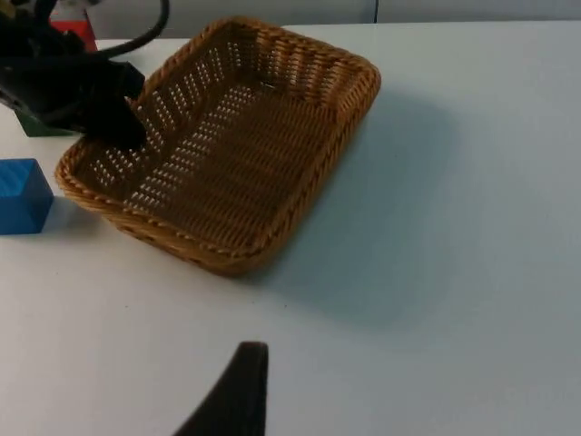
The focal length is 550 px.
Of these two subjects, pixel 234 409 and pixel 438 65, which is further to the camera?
pixel 438 65

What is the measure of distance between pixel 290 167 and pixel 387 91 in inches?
7.14

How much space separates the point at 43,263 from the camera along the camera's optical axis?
1.628ft

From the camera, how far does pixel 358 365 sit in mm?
422

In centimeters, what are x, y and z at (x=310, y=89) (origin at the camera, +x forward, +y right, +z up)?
(61.3, 2.4, 16.0)

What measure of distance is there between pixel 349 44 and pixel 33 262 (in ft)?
1.529

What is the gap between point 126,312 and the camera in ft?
1.509

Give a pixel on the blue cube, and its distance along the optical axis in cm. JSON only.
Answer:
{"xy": [21, 194], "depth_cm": 48.5}

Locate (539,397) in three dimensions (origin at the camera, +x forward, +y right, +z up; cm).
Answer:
(40.2, 18.0, -11.8)

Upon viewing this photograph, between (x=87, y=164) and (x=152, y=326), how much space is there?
0.491 feet

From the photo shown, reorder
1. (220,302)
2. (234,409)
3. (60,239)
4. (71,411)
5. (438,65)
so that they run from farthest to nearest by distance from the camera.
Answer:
(438,65) → (60,239) → (220,302) → (71,411) → (234,409)

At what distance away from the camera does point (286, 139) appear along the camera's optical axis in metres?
0.583

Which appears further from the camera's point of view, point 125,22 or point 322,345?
point 125,22

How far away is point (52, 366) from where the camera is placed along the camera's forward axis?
43.0cm

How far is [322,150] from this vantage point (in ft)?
1.607

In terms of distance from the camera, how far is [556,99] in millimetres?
631

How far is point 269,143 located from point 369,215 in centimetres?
13.6

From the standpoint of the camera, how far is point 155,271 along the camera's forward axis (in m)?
0.487
